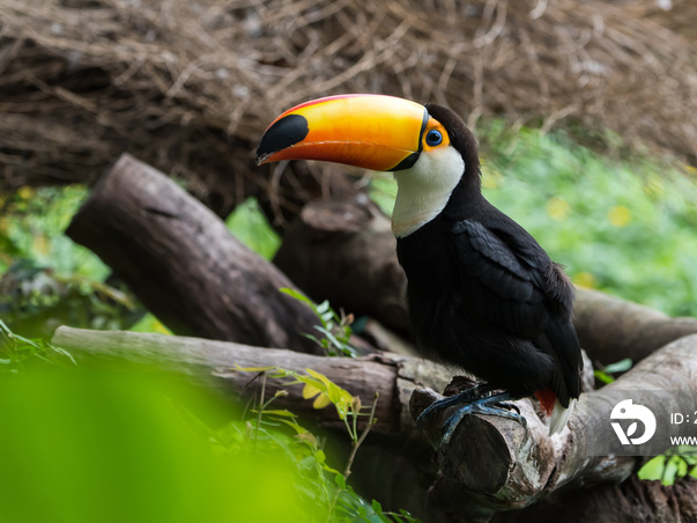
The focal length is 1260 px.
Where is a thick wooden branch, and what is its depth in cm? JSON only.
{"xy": [250, 385], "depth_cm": 141.0}
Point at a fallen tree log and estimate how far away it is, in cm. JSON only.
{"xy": [186, 262], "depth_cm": 175.2}
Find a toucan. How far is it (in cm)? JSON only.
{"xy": [451, 249], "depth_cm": 124.4}
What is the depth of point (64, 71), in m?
1.951
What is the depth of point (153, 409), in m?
0.635
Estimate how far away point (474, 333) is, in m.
1.239
